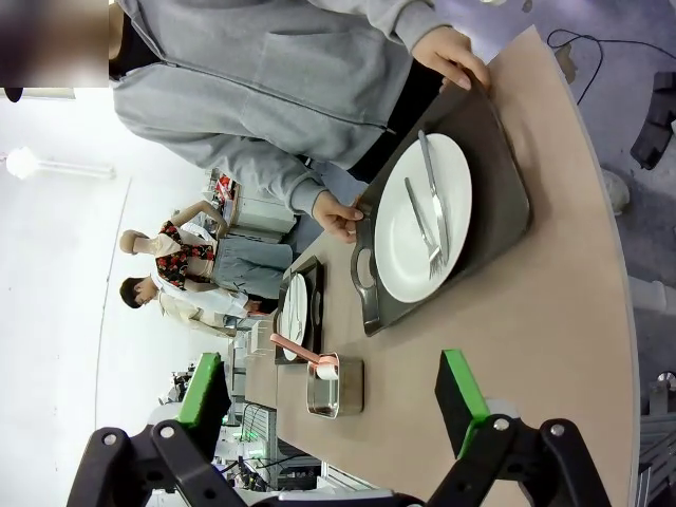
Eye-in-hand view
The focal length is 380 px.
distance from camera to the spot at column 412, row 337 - 57.8 cm
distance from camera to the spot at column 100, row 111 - 413.3 cm
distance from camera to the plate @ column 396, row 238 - 63.7 cm
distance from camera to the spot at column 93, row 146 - 453.4 cm
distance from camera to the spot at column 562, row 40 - 123.7 cm
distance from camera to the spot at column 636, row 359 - 25.1 cm
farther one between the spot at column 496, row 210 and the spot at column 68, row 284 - the spot at column 68, row 284
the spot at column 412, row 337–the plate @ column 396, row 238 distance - 16.8 cm
